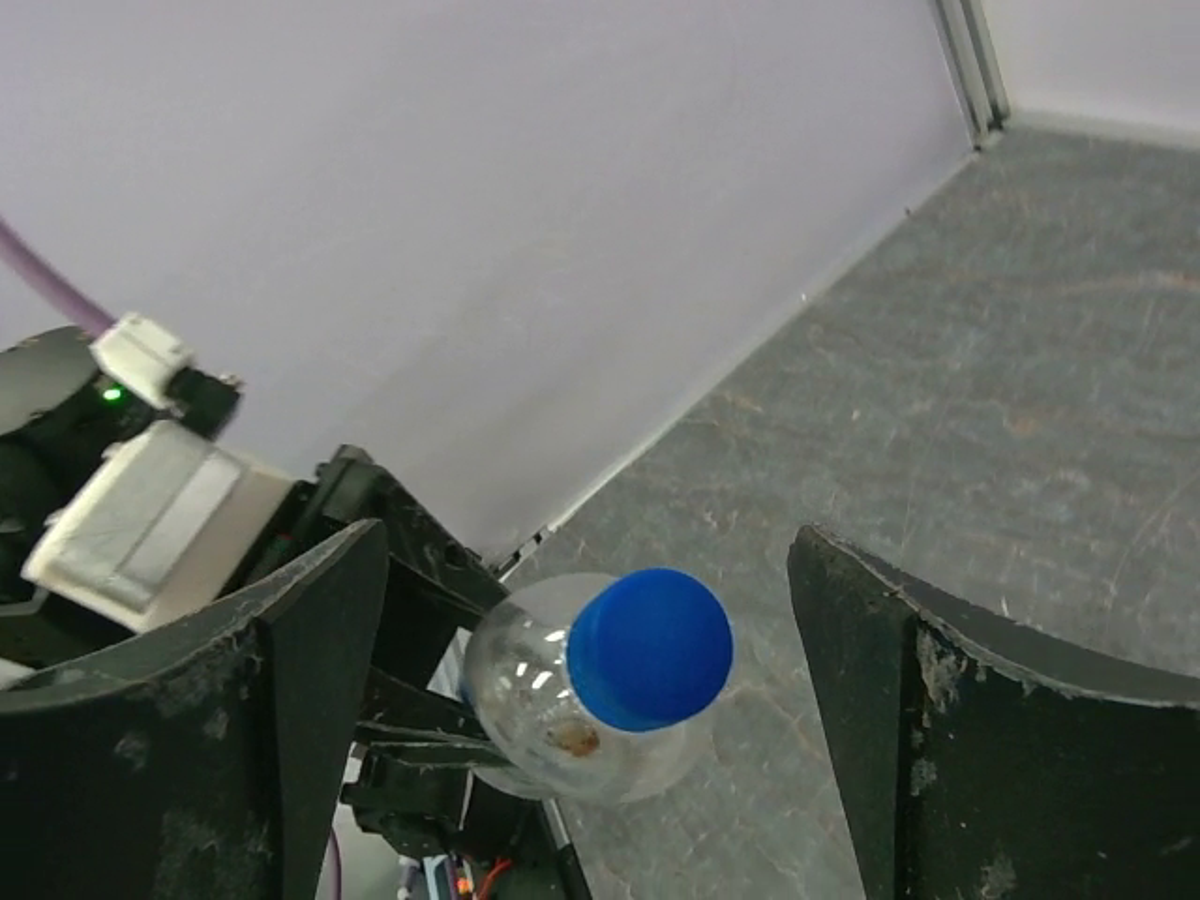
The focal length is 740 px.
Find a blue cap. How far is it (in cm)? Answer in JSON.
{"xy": [651, 642], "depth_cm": 13.8}
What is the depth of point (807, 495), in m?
0.588
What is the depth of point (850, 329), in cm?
67.0
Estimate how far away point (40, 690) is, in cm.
7.1
